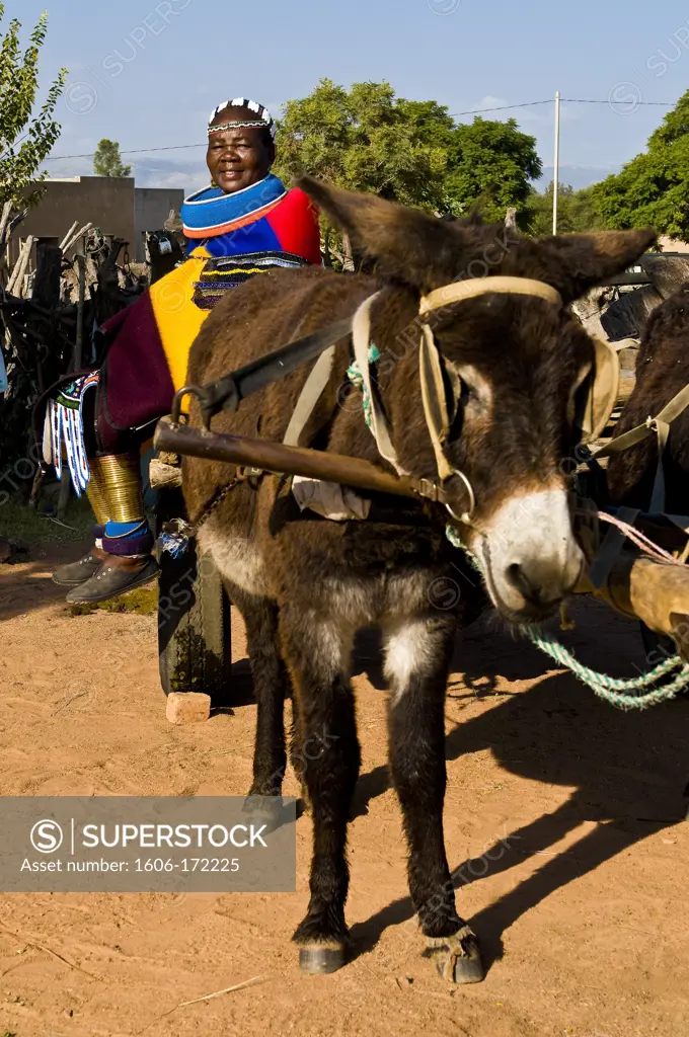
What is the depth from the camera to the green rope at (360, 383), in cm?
270.8
